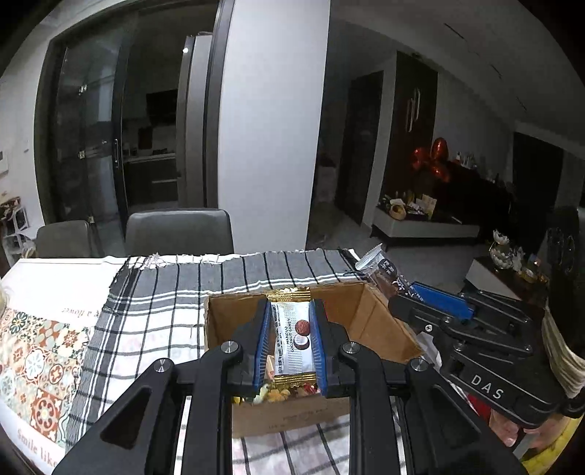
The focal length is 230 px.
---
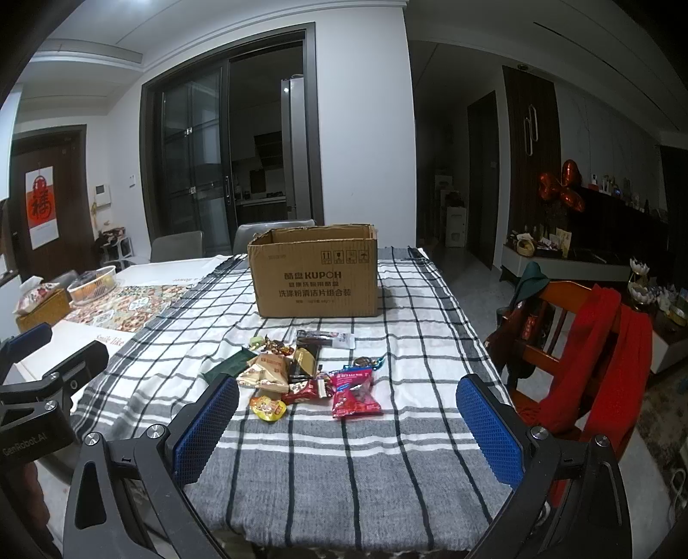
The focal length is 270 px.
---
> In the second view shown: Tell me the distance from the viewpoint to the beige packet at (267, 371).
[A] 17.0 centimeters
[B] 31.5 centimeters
[B] 31.5 centimeters
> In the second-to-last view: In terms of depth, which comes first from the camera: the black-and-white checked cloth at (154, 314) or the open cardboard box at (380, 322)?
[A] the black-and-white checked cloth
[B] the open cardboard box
[B] the open cardboard box
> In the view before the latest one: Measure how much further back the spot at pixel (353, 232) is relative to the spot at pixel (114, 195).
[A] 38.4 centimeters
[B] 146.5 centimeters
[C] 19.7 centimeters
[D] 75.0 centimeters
[B] 146.5 centimeters
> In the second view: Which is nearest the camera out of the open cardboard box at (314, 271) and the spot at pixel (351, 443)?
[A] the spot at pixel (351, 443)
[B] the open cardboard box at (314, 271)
[A] the spot at pixel (351, 443)
